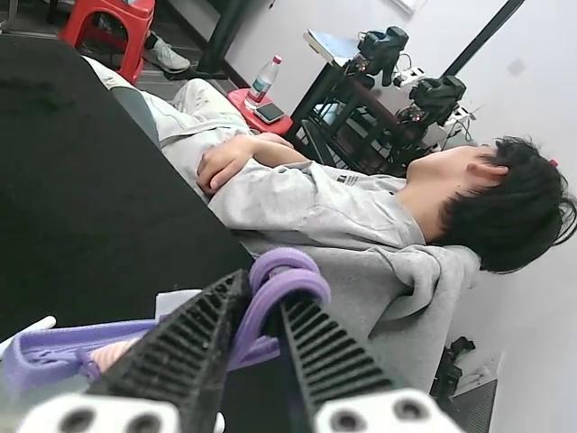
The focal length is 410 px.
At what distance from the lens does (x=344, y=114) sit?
1494 millimetres

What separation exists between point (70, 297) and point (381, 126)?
1.24m

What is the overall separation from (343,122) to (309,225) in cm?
98.2

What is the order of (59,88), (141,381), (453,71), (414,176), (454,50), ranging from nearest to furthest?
(141,381), (59,88), (414,176), (453,71), (454,50)

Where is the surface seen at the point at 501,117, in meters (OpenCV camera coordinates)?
(1.133, -0.493, 2.133)

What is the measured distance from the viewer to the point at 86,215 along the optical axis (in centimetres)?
49.9

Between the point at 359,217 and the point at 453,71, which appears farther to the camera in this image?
the point at 453,71

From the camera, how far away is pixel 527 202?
2.201 feet

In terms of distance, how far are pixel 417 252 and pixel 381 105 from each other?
88.7cm

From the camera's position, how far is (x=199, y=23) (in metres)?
3.01

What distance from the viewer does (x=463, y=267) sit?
2.176 ft

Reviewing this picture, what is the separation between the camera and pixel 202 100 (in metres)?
1.33

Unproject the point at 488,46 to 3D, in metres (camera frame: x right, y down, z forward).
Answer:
(1.056, -0.857, 2.119)

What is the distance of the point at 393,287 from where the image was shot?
61.7 cm

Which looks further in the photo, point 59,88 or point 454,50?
point 454,50

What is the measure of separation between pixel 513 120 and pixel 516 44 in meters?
0.37

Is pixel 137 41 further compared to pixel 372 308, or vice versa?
pixel 137 41

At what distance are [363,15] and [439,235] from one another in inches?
82.39

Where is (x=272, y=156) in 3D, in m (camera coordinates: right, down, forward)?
(-0.023, -0.122, 0.887)

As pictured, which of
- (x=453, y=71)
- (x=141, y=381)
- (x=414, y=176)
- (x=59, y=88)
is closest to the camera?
(x=141, y=381)

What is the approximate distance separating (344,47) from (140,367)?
2216 millimetres

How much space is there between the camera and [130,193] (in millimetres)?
561

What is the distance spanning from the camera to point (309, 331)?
103mm
